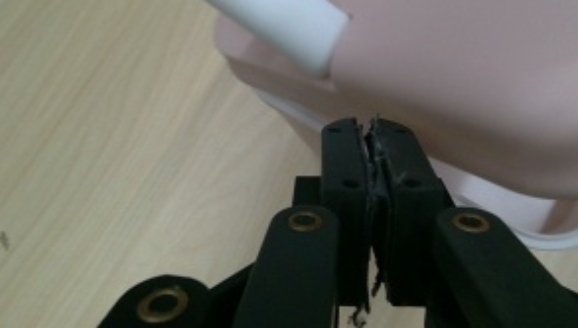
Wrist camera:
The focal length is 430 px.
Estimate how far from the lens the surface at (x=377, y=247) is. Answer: 8.7 centimetres
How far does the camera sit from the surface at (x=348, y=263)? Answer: 8.3 centimetres
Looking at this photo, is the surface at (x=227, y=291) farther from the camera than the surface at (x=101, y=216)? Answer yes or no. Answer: no
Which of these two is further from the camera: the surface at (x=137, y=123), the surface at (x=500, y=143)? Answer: the surface at (x=137, y=123)
